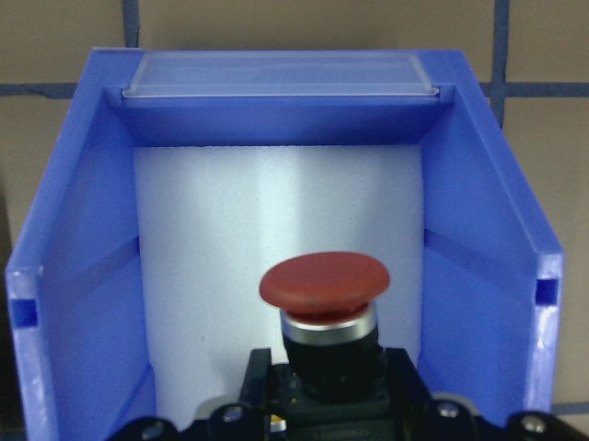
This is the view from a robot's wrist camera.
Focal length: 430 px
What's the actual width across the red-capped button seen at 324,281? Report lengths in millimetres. 43 millimetres
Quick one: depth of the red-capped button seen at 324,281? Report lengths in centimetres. 13.9 centimetres
